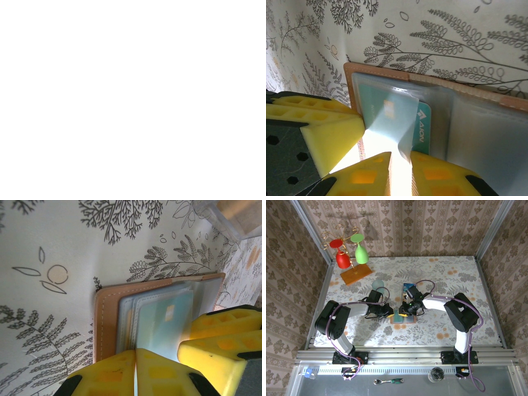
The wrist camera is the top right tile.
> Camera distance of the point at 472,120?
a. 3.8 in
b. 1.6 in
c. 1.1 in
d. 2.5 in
d. 2.5 in
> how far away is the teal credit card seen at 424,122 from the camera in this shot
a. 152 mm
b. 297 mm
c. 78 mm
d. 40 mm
c. 78 mm
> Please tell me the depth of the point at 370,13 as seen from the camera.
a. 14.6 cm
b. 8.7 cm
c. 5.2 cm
b. 8.7 cm
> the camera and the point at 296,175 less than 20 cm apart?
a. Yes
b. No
a. Yes
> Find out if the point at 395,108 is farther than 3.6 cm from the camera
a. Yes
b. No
a. Yes
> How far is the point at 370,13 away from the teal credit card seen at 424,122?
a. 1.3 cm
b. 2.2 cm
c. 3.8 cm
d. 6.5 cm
d. 6.5 cm
